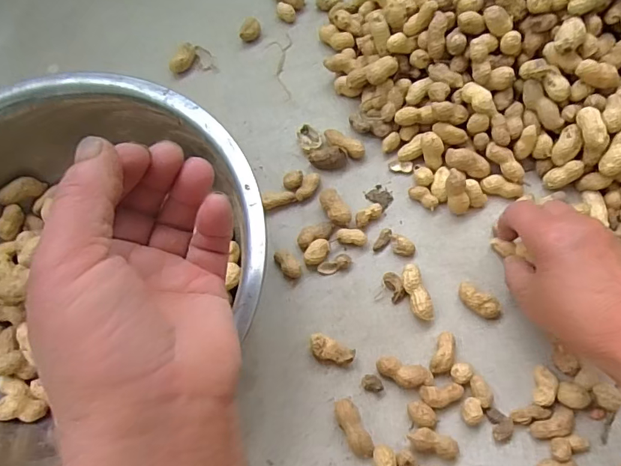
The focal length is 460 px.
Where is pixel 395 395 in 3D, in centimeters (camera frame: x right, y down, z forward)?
(5.9, 11.3, 32.1)

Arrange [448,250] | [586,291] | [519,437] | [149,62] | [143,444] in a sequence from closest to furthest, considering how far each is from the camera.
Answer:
[143,444] → [586,291] → [519,437] → [448,250] → [149,62]

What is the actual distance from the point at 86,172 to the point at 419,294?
243 millimetres

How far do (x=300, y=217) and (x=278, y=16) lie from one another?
0.21 meters

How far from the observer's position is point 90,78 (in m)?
0.33

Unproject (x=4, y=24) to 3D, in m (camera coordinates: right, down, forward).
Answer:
(-0.323, -0.220, 0.485)

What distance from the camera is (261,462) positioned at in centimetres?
30.8

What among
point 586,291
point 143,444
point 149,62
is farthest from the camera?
point 149,62

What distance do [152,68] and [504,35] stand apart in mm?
307

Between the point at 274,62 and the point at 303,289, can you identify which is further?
the point at 274,62

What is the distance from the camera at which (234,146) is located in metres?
0.30

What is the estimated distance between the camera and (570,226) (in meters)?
0.28

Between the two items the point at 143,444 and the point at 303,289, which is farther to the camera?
the point at 303,289

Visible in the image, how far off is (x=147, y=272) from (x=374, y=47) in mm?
300

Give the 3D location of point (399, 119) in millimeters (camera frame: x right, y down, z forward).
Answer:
(74, -93, 380)

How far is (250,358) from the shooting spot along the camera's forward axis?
1.091 ft

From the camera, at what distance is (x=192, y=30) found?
0.45 m

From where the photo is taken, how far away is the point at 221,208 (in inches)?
7.73

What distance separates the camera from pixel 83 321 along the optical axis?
132 mm

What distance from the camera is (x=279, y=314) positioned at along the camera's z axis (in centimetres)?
34.4

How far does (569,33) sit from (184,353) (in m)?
0.35

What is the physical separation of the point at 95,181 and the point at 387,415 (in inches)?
9.75
